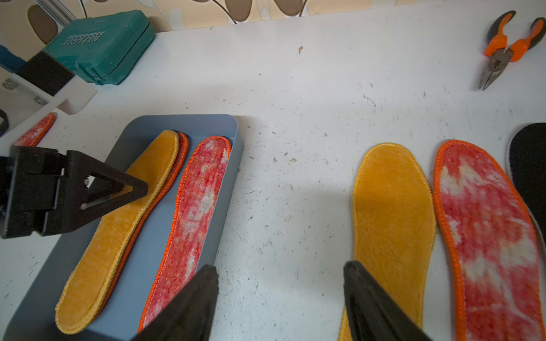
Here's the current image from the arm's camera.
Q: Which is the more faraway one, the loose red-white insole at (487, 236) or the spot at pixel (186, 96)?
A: the spot at pixel (186, 96)
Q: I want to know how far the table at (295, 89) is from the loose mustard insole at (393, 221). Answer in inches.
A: ~9.1 in
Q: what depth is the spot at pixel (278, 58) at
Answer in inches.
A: ~14.5 in
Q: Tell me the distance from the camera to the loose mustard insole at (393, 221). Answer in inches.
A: ~7.7 in
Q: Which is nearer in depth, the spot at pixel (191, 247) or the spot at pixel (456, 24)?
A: the spot at pixel (191, 247)
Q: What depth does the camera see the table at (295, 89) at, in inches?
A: ~12.6 in
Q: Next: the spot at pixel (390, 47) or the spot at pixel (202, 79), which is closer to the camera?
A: the spot at pixel (390, 47)
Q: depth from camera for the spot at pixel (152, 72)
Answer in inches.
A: ~17.0 in
